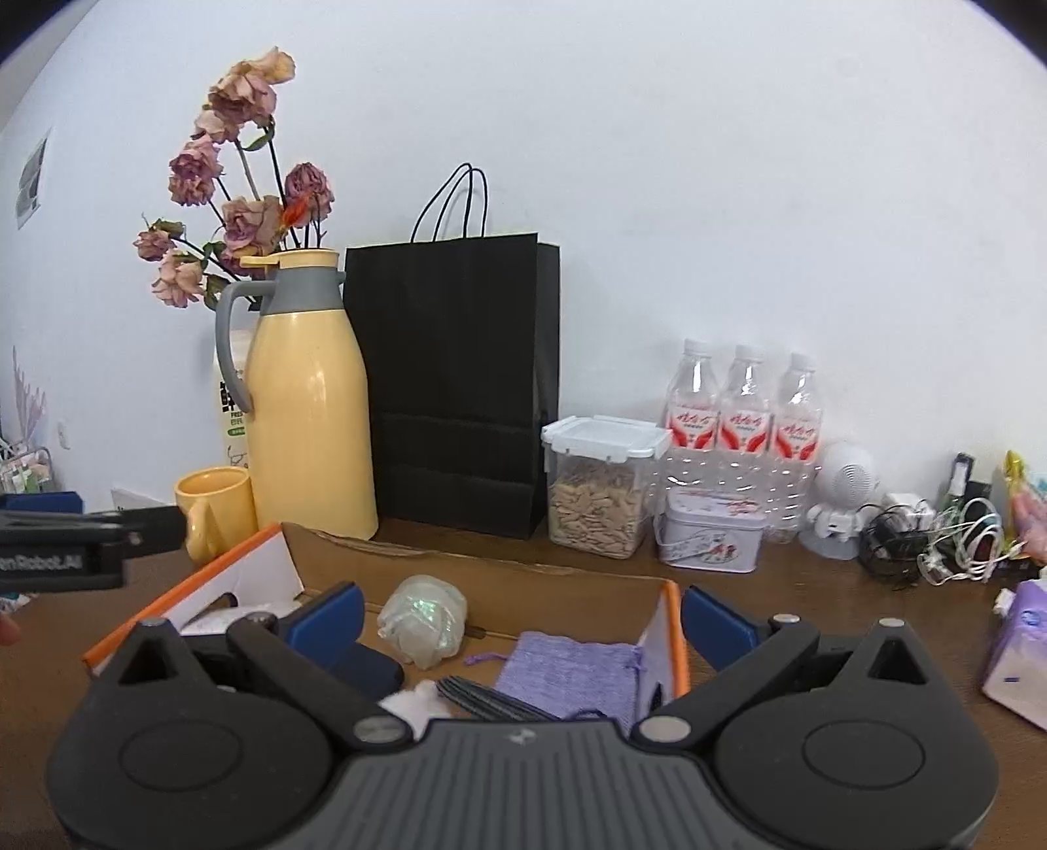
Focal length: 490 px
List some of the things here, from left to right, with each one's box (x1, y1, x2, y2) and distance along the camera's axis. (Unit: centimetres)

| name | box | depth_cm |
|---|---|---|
| open cardboard box | [84, 524, 690, 717] | 35.2 |
| dried pink flower | [133, 229, 173, 262] | 48.4 |
| dried pink flower | [152, 249, 204, 309] | 44.4 |
| dried pink flower | [169, 134, 223, 205] | 36.9 |
| yellow mug | [175, 466, 258, 566] | 43.0 |
| dried pink flower | [193, 108, 240, 144] | 36.9 |
| yellow thermos jug | [216, 249, 378, 539] | 41.9 |
| dried pink flower | [219, 247, 266, 279] | 44.0 |
| dried pink flower | [222, 196, 283, 258] | 42.0 |
| dried pink flower | [285, 162, 335, 227] | 41.3 |
| black paper bag | [344, 233, 559, 537] | 50.0 |
| purple fabric pouch | [495, 632, 642, 733] | 30.9 |
| clear plastic food container | [542, 416, 671, 558] | 47.1 |
| clear plastic bottle | [662, 339, 719, 489] | 51.4 |
| clear plastic bottle | [718, 345, 772, 503] | 49.8 |
| clear plastic bottle | [768, 353, 823, 542] | 48.0 |

